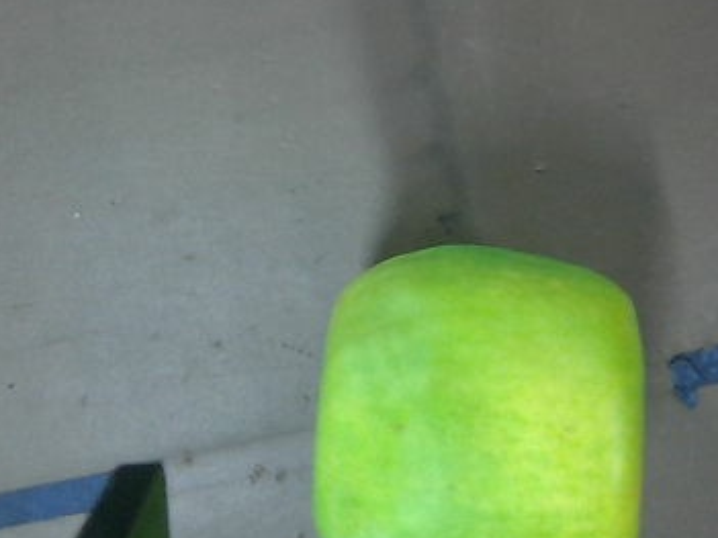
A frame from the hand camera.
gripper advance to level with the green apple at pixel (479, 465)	0.02m
